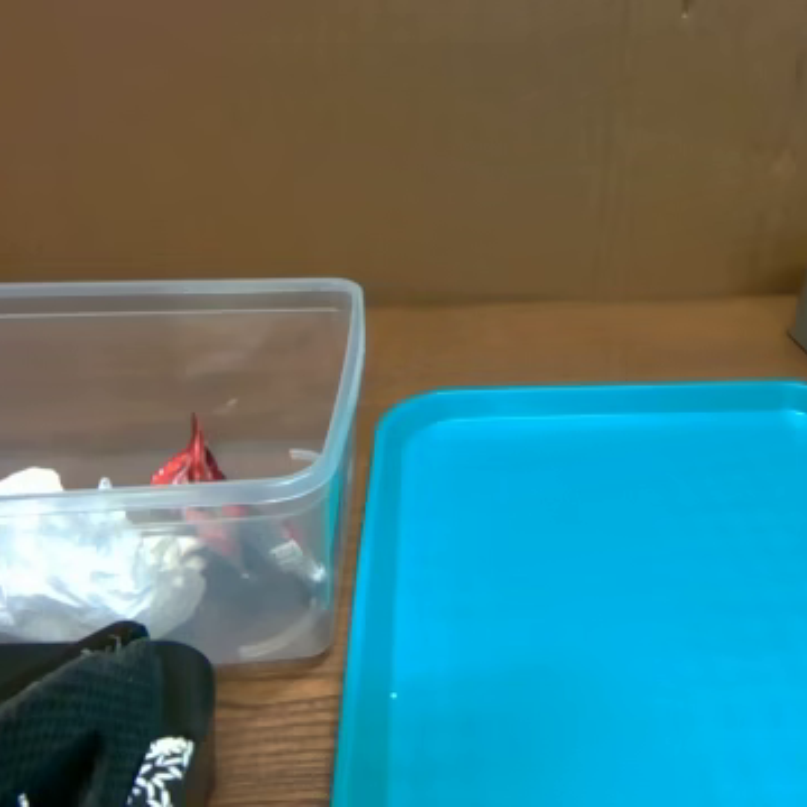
Please report the distance between the lens and the white tissue wad located at 52,572.
(a) 35.6 cm
(b) 24.4 cm
(b)
Say whether the arm needs to shift left or right to align with the white tissue wad located at 52,572.
(a) right
(b) left
(b)
